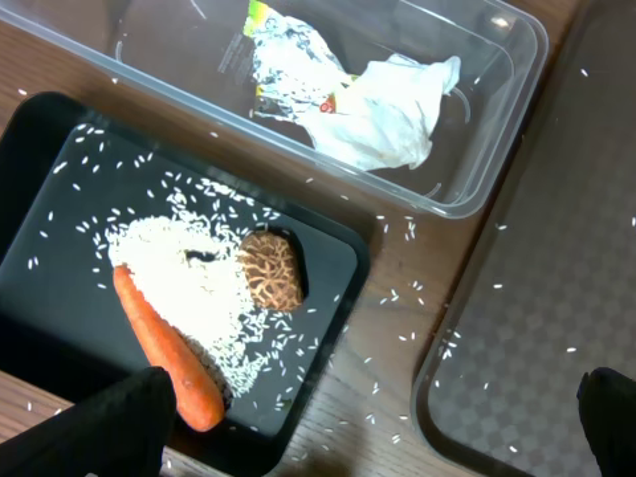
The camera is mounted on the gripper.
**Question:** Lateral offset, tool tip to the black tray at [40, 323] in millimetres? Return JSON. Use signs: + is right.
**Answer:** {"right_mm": -263}

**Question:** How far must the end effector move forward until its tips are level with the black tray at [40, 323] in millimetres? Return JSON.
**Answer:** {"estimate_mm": 195}

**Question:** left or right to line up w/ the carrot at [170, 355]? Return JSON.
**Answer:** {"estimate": "left"}

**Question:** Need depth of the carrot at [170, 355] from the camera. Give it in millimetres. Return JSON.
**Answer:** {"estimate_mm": 310}

